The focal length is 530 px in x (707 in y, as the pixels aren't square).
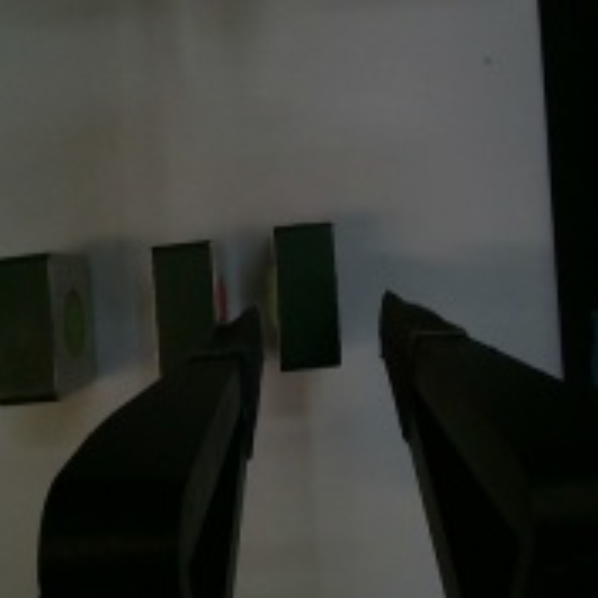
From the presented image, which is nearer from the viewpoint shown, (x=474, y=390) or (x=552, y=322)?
(x=474, y=390)

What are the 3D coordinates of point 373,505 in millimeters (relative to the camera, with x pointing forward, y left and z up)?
(213, -29, -61)

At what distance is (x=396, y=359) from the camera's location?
133 millimetres

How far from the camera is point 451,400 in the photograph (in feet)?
0.32

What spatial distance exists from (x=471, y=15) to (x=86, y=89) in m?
0.16

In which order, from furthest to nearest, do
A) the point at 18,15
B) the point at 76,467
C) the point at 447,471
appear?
1. the point at 18,15
2. the point at 447,471
3. the point at 76,467

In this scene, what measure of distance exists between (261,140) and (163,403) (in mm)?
129

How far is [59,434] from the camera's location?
8.16 inches

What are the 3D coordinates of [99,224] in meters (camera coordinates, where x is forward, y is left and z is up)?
(0.206, 0.078, 0.022)

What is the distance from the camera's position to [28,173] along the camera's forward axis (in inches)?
8.07

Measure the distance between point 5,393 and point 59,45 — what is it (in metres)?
0.10

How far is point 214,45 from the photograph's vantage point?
20.7 cm

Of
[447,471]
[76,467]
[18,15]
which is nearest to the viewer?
[76,467]

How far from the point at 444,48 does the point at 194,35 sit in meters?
0.10

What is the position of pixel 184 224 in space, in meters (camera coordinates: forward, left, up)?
(0.208, 0.045, 0.022)

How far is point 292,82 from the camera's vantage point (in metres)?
0.21

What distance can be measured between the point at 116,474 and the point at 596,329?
20.2 centimetres

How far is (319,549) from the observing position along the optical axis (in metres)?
0.21

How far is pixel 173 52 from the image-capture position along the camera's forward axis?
206 millimetres

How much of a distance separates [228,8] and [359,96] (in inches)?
2.32

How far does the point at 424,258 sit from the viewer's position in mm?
211

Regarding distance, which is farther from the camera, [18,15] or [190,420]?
[18,15]
